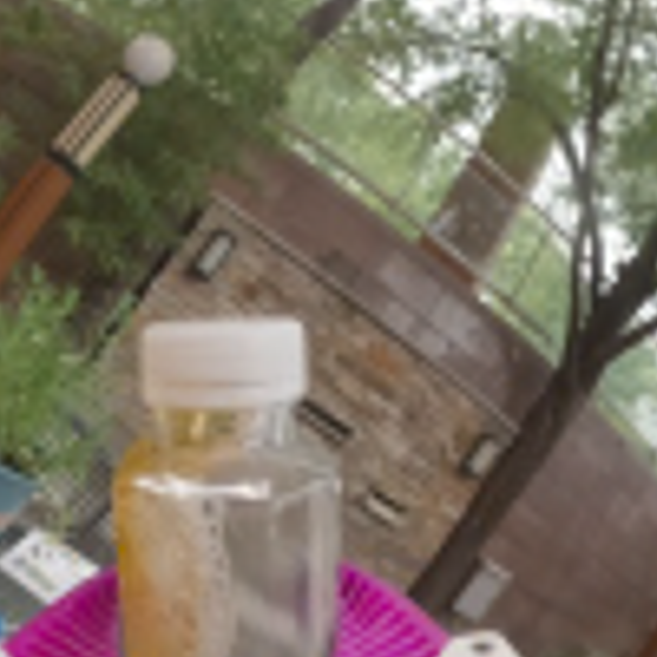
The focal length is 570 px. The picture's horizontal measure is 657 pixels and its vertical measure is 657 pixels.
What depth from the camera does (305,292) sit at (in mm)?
3223

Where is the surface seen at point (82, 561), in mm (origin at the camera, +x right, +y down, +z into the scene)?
(-303, 299, 637)

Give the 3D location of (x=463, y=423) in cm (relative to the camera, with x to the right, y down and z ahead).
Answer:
(85.5, 58.6, 350.1)

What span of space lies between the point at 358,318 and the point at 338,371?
0.321 metres

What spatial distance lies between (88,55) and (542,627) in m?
4.724

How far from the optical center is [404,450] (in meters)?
3.388

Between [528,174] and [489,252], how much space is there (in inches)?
22.77

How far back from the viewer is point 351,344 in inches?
129.75

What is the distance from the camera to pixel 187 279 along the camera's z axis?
9.980 feet

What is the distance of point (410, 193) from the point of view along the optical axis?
3.275 m

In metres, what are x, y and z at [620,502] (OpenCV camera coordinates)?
(2.283, 1.289, 3.815)

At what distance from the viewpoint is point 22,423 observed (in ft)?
1.534

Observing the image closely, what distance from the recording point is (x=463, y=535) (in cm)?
347.0

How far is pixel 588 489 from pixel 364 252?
2.341m

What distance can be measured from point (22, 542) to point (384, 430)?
2.889m

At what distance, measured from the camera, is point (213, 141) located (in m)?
2.683

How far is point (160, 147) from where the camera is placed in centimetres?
261.6

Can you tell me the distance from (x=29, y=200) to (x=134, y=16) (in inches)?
45.18
